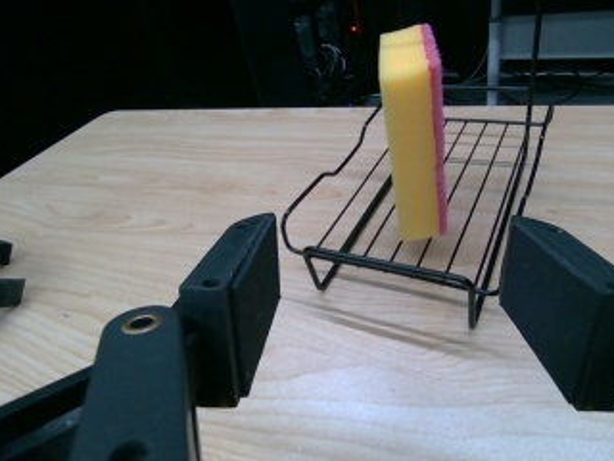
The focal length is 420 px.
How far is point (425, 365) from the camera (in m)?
0.238
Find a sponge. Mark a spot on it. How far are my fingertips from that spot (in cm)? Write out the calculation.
Where the fingertips would meet: at (389, 254), depth: about 11.2 cm
Sponge: at (409, 52), depth: about 21.4 cm
Forward = object depth - fingertip depth = 21.4 - 11.2 = 10.2 cm
Right of the fingertips: about 1.9 cm
Down from the fingertips: about -9.8 cm
Total distance = sqrt(forward^2 + right^2 + down^2) = sqrt(10.2^2 + 1.9^2 + (-9.8)^2) = 14.3 cm
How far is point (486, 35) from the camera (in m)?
1.749
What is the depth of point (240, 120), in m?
0.555
